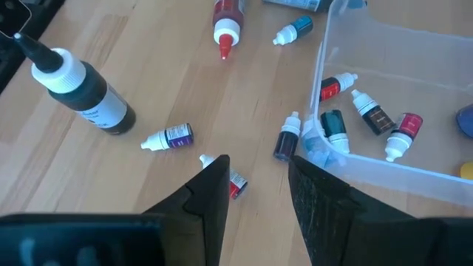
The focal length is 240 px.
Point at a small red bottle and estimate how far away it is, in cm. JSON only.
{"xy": [229, 28], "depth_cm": 24.8}
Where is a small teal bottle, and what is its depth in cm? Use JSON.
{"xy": [299, 28], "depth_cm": 26.1}
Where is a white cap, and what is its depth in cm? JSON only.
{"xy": [63, 80], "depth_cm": 15.5}
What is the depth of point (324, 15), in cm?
28.9
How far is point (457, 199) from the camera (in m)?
0.208
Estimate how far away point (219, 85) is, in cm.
25.6
